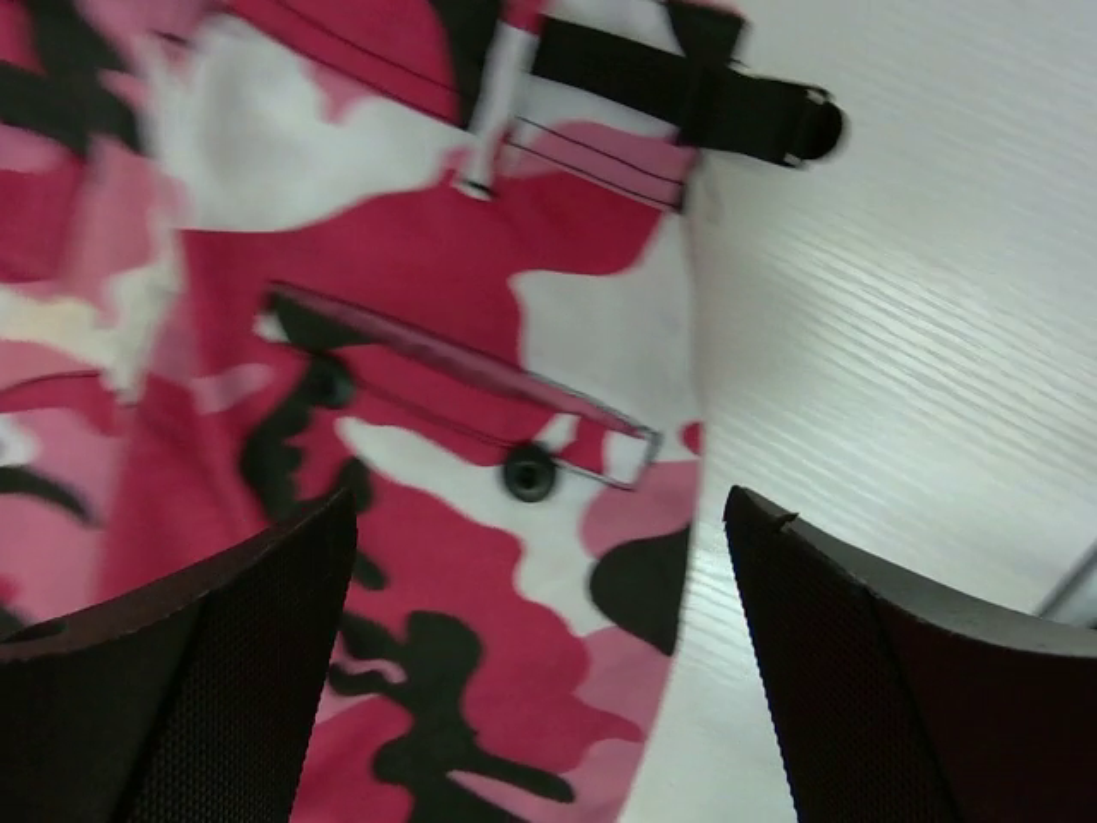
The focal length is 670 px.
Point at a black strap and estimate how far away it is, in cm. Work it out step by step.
Location: (725, 110)
Endpoints: (537, 53), (842, 117)
Size in the image = √((842 - 537)² + (117 - 53)²) = 312 px
Actual size ≈ 8.3 cm
Distance from the camera = focal length · actual size / size in the image = 670 · 8.3 / 312 = 17.8 cm
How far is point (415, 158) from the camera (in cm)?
19.8
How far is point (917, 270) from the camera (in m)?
0.179
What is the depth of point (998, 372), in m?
0.180
